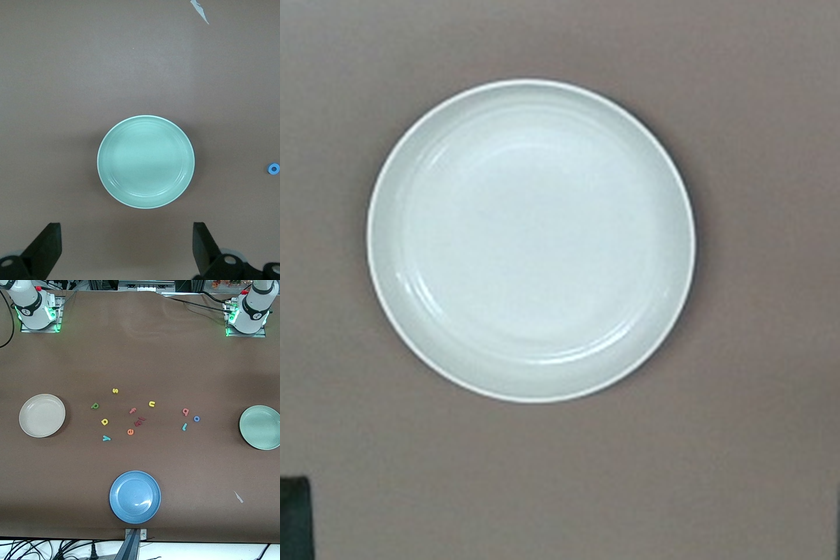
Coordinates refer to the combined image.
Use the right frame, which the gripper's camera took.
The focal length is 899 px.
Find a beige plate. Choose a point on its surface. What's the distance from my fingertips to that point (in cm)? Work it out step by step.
Where the fingertips would meet: at (583, 503), depth ≈ 16.4 cm
Beige plate: at (533, 239), depth ≈ 56.1 cm
Ahead = object depth − fingertip depth = 56.1 − 16.4 = 39.7 cm
Right of the fingertips ≈ -5.7 cm
Down from the fingertips ≈ -2.1 cm
Straight-line distance = √(ahead² + right² + down²) = √(39.7² + (-5.7)² + (-2.1)²) = 40.2 cm
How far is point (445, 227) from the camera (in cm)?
56.0
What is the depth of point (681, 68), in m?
0.547
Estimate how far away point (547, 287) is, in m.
0.564
